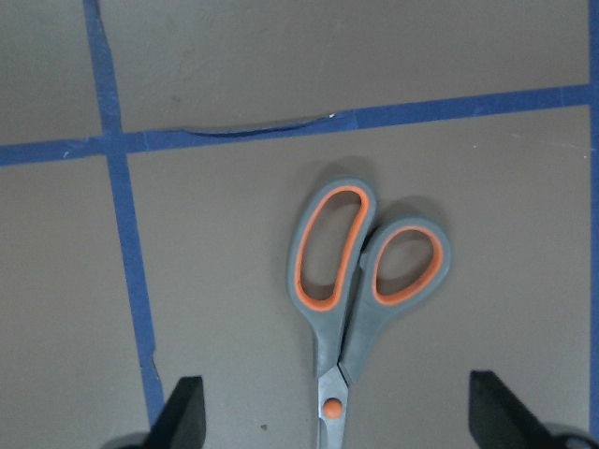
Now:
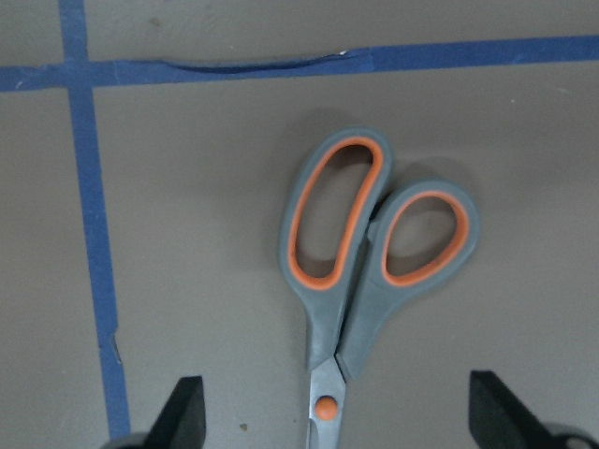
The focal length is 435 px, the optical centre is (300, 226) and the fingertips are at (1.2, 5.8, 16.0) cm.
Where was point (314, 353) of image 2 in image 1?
[320, 363]
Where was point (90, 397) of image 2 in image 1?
[134, 408]
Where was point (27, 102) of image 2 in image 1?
[73, 168]
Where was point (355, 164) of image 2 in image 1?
[346, 205]
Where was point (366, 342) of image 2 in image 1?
[363, 352]
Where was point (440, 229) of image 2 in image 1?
[420, 255]
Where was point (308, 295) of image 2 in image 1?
[313, 315]
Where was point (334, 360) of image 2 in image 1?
[337, 368]
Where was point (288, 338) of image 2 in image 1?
[298, 351]
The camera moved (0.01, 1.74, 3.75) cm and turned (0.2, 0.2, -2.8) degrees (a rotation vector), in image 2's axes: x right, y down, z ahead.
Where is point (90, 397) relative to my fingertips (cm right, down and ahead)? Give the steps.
In image 1: (134, 408)
Lens distortion: small
Without the rotation = (134, 408) rotated by (-0.2, -0.2, 2.8) degrees = (123, 402)
Shift in x = 123 - 90 = 33 px
Pixels from centre = 123 - 300 = -177 px
Depth = (focal length · move right - pixels from centre · move ahead) / shift = (435 · 0.01 - (-177) · 3.75) / 33 = (4.35 - (-663.75)) / 33 = 668.1 / 33 = 20.2 cm
Right of the camera = (x - centre x) · depth / focal length = (90 - 300) · 20.2 / 435 = -9.8 cm
Down from the camera = (y - centre y) · depth / focal length = (397 - 226) · 20.2 / 435 = 7.9 cm
Offset = (right, down, depth) - fingertips = (-9.8, 7.9, 20.2) - (1.2, 5.8, 16.0) = (-11.0, 2.1, 4.2) cm
If I closed now, would that point be between the fingertips? no
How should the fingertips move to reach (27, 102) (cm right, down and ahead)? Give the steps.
In image 1: (73, 168)
Lens distortion: small
Without the rotation = (73, 168) rotated by (-0.2, -0.2, 2.8) degrees = (74, 158)
Shift in y = 158 - 102 = 56 px
Pixels from centre = 158 - 226 = -68 px
Depth = (focal length · move down - pixels from centre · move ahead) / shift = (435 · 1.74 - (-68) · 3.75) / 56 = (756.9 - (-255)) / 56 = 1011.9 / 56 = 18.1 cm
Right of the camera = (x - centre x) · depth / focal length = (27 - 300) · 18.1 / 435 = -11.4 cm
Down from the camera = (y - centre y) · depth / focal length = (102 - 226) · 18.1 / 435 = -5.2 cm
Offset = (right, down, depth) - fingertips = (-11.4, -5.2, 18.1) - (1.2, 5.8, 16.0) = (-12.6, -11.0, 2.1) cm
If I closed now, would that point be between the fingertips? no
